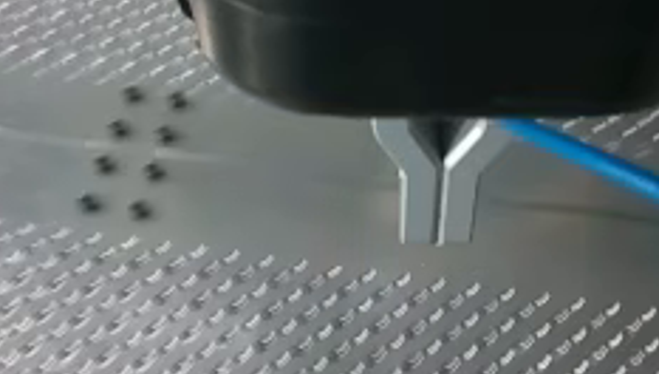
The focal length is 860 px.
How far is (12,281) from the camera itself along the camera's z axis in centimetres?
48.9

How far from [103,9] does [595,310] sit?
395 mm

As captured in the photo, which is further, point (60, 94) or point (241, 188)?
point (60, 94)

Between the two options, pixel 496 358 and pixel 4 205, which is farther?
pixel 4 205

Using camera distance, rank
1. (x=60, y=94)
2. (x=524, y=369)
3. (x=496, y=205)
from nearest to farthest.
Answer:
(x=524, y=369), (x=496, y=205), (x=60, y=94)

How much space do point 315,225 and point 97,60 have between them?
200 mm

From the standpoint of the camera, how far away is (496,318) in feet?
1.57

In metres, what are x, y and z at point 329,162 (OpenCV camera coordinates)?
(0.000, -0.015, 0.542)

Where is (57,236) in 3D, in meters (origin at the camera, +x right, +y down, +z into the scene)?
(-0.157, 0.029, 0.509)

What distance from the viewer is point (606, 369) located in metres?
0.46

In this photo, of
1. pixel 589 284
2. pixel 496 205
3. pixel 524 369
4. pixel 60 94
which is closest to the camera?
pixel 524 369

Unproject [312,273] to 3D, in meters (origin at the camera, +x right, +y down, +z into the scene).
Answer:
(-0.010, 0.049, 0.493)

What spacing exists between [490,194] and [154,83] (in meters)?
0.23

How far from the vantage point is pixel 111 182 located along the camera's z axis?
530 millimetres

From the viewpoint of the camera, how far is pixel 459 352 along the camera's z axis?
0.47 metres

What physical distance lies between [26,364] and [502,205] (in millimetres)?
284

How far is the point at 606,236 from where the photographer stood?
0.51m

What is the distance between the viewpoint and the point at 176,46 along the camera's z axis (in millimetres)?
603

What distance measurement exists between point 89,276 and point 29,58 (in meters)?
0.18

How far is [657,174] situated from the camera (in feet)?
1.77

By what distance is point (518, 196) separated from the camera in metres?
0.53

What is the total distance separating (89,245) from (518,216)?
25.5 cm
